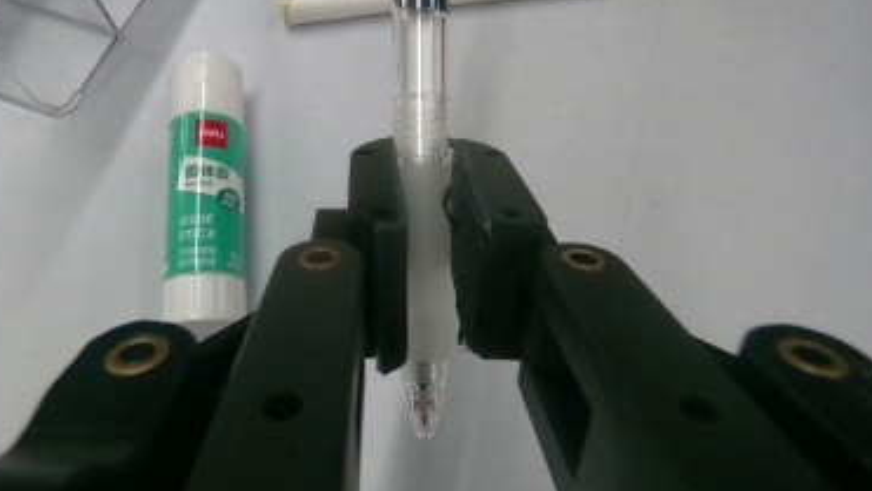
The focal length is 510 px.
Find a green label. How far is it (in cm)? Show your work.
Location: (205, 214)
Endpoints: (170, 194), (243, 194)
Span in pixels = 243 - 170 = 73 px
True span ~ 2.2 cm
Depth = focal length * true span / span in pixels = 510 * 2.2 / 73 = 15.4 cm
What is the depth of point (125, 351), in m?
0.064
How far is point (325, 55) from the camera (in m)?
0.211
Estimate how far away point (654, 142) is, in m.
0.201
